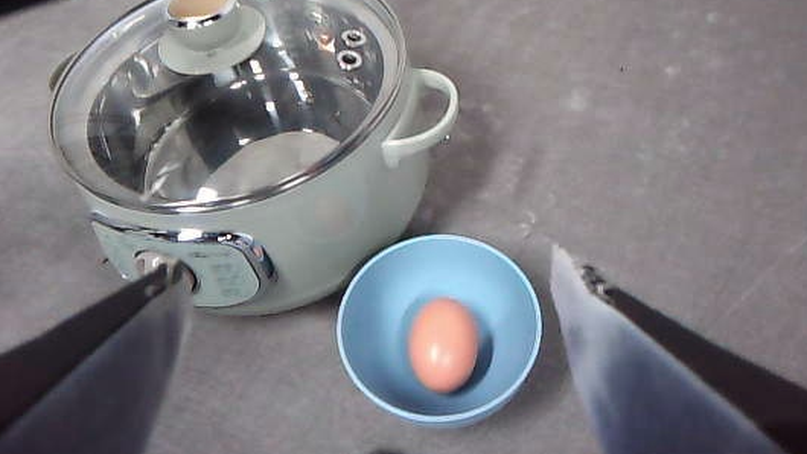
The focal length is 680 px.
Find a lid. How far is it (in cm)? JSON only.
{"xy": [250, 118], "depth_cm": 55.2}
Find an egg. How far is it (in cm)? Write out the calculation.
Position in the image: (443, 337)
Endpoints: (443, 297), (443, 392)
Size in the image = 392 - 297 = 95 px
True size ≈ 5.6 cm
Distance = focal length · true size / size in the image = 680 · 5.6 / 95 = 40.1 cm
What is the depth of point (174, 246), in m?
0.40
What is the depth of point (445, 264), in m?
0.45
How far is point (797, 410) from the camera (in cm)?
8.1
